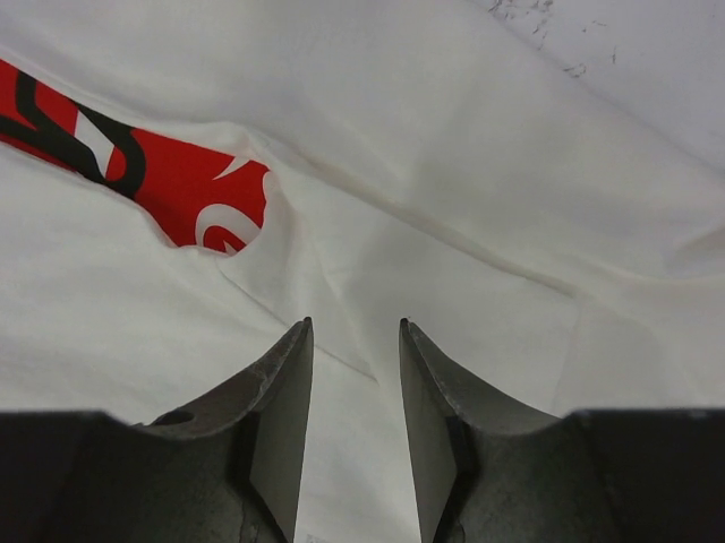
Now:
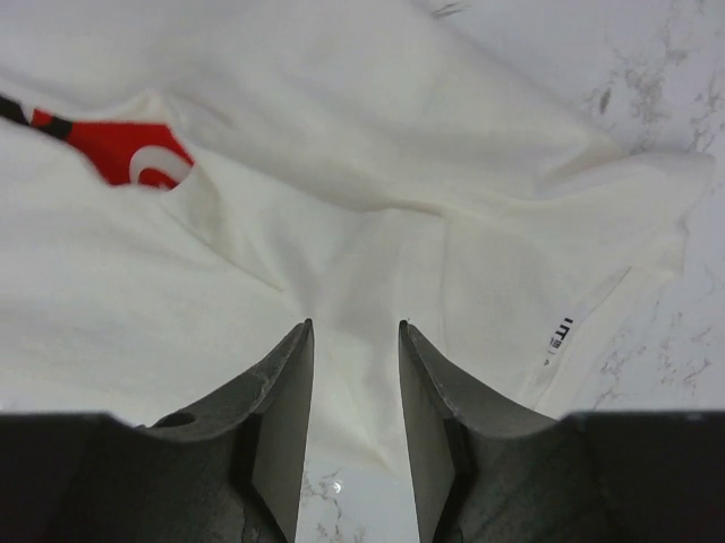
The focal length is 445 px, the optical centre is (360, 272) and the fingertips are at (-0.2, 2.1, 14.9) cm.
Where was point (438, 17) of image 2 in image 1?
[571, 75]
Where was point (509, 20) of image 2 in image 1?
[656, 80]
